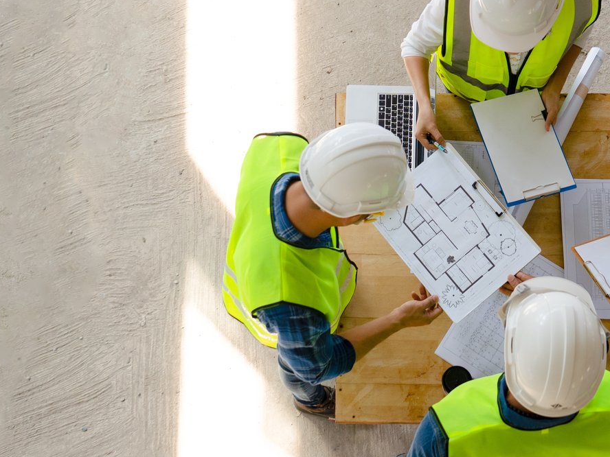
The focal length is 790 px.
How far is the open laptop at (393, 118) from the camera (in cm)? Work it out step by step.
Opposite edges: (409, 86), (409, 167)
Real size ~ 29.6 cm
Size in the image = 167 - 86 = 81 px
Depth = focal length * real size / size in the image = 790 * 29.6 / 81 = 288.7 cm
